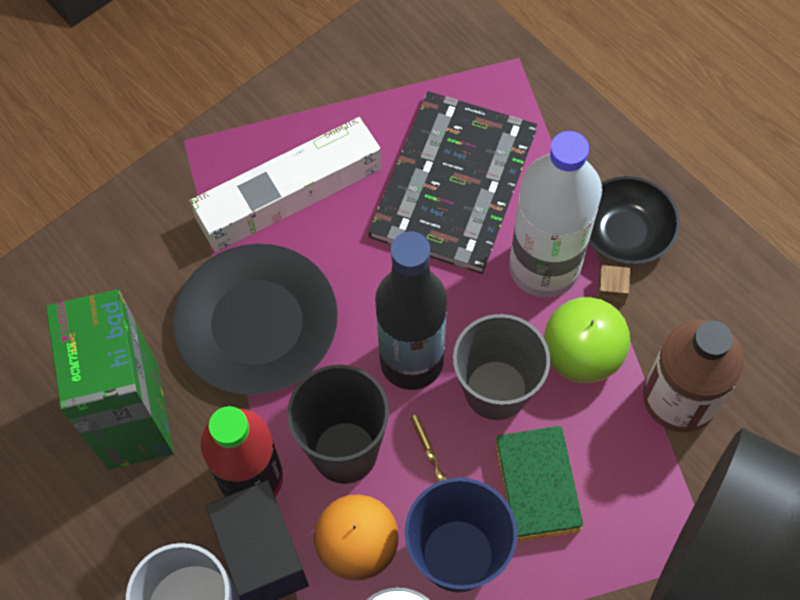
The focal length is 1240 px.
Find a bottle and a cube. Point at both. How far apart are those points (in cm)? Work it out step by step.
Bottle: pixel (554, 218), depth: about 104.4 cm
Cube: pixel (613, 284), depth: about 115.9 cm
Gap across the image: about 8.8 cm
Depth gap = 115.9 - 104.4 = 11.5 cm
Distance = sqrt(gap across the image^2 + depth gap^2) = sqrt(8.8^2 + 11.5^2) = 14.5 cm
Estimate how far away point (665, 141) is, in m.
2.282
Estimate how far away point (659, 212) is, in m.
1.207
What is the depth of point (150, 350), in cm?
112.8
